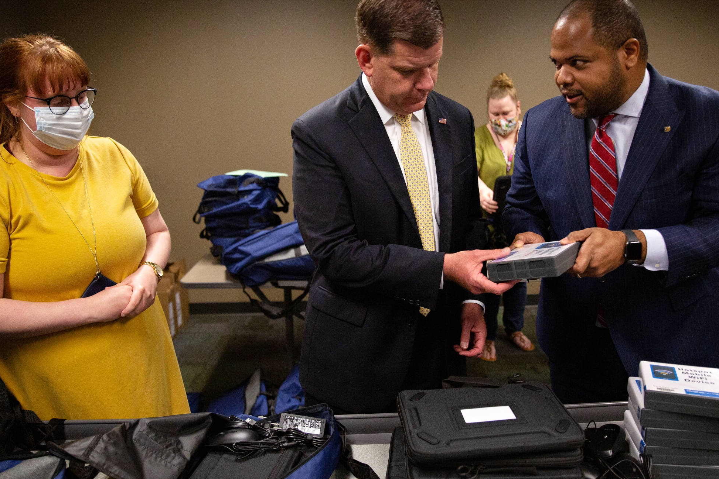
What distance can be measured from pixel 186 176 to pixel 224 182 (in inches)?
51.6

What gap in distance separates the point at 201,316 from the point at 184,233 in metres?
0.73

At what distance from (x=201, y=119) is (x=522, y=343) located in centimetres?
301

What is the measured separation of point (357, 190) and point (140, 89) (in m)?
3.52

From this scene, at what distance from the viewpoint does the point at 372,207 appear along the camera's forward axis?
1394 millimetres

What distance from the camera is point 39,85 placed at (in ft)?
4.46

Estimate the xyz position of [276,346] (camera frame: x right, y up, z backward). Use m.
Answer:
(-0.61, -0.80, -4.09)

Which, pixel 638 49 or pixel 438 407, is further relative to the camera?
pixel 638 49

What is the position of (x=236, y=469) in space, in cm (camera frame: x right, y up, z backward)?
(-24, -45, -108)

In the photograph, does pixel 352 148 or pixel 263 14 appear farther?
pixel 263 14

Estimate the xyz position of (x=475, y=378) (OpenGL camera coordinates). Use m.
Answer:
(0.27, -0.32, -1.23)

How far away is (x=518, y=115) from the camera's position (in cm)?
357

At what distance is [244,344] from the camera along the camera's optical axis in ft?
13.5

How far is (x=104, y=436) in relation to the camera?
1041 millimetres

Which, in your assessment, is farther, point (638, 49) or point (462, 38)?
point (462, 38)

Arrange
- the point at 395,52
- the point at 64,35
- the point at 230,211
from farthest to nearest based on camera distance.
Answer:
the point at 64,35, the point at 230,211, the point at 395,52

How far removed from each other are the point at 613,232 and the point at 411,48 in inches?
25.4

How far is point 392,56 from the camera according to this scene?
128 cm

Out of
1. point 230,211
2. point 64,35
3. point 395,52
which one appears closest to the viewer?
point 395,52

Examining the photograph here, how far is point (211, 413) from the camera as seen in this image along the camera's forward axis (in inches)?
47.1

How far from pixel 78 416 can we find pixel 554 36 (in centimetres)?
157

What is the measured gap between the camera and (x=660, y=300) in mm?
1381

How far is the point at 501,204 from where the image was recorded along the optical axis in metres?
3.26
